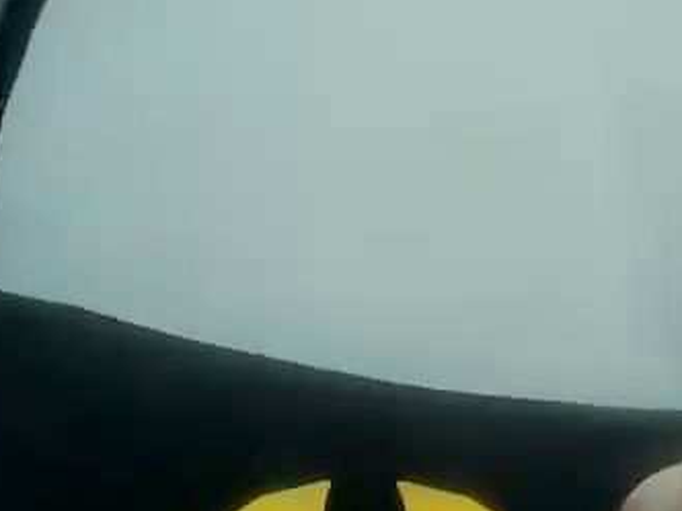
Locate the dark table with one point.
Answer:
(15, 436)

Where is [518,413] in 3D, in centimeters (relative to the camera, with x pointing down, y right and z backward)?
(16.7, 18.9, -41.4)

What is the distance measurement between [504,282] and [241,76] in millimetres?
398

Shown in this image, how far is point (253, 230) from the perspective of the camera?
1.591 feet

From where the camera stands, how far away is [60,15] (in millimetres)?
475

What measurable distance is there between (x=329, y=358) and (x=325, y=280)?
0.295 feet

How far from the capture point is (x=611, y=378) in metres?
0.495

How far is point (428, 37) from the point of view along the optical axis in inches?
18.94

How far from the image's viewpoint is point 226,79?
1.576ft

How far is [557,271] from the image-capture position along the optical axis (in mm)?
490

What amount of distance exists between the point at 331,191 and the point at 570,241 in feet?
0.980

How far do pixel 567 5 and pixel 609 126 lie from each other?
18.9 cm

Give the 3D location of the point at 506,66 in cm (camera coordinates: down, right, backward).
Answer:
(-24.2, 20.2, -48.3)

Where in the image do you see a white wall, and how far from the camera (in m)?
[528,107], 0.484 m

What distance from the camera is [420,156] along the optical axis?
1.589 feet

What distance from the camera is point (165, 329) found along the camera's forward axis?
487mm
